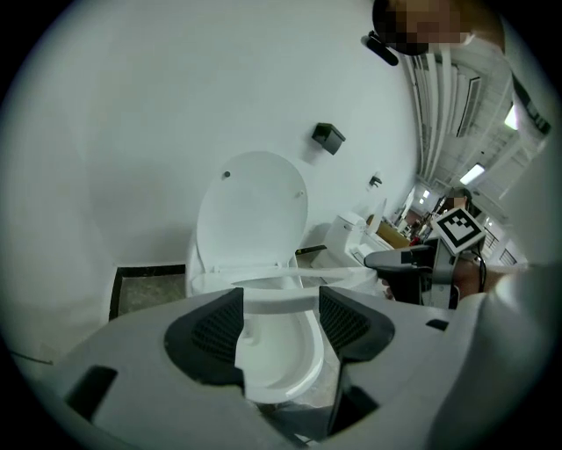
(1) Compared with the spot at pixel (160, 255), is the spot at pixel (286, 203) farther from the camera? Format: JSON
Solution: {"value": false}
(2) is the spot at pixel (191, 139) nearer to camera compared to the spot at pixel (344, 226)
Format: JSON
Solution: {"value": true}
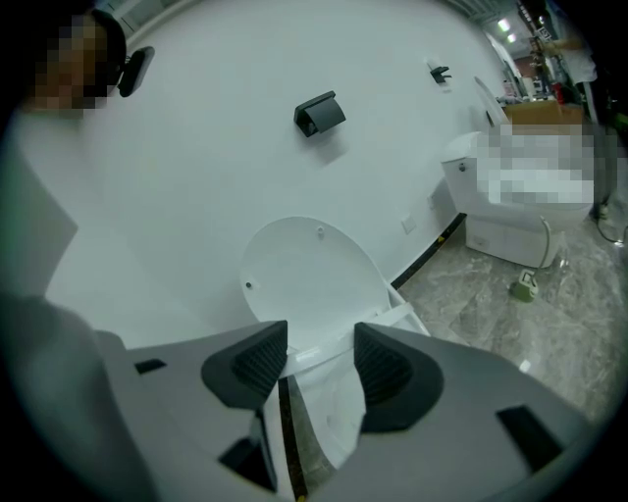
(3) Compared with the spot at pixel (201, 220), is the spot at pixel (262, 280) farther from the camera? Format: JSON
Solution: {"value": false}
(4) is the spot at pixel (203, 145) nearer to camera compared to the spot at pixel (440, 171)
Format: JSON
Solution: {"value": true}
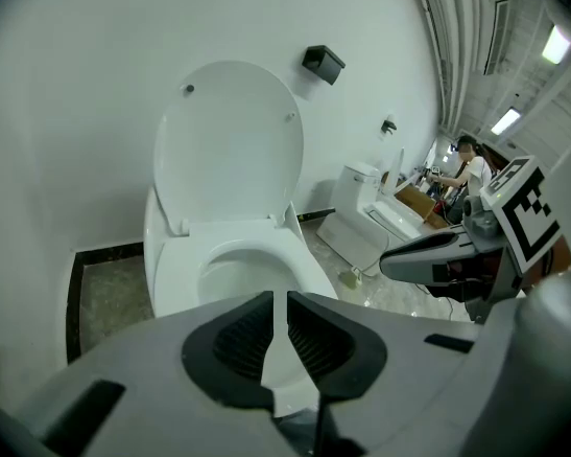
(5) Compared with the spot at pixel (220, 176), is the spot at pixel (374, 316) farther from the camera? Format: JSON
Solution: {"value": false}
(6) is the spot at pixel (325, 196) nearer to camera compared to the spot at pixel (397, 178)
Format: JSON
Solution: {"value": true}
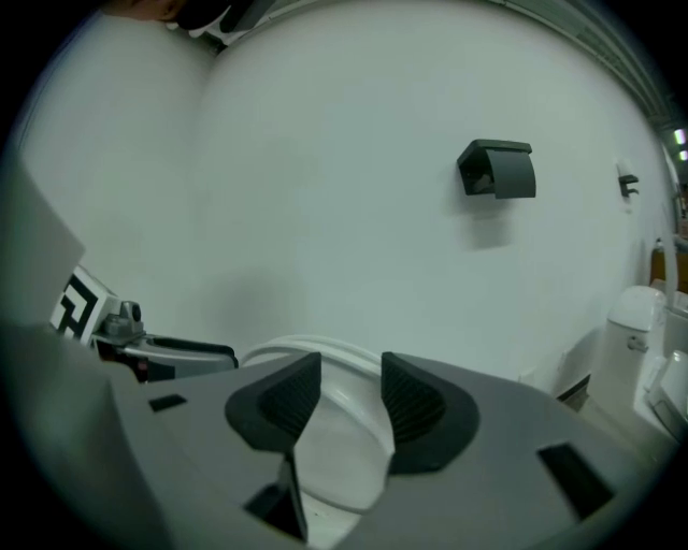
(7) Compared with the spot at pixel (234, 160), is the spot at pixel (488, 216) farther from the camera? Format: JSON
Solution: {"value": false}
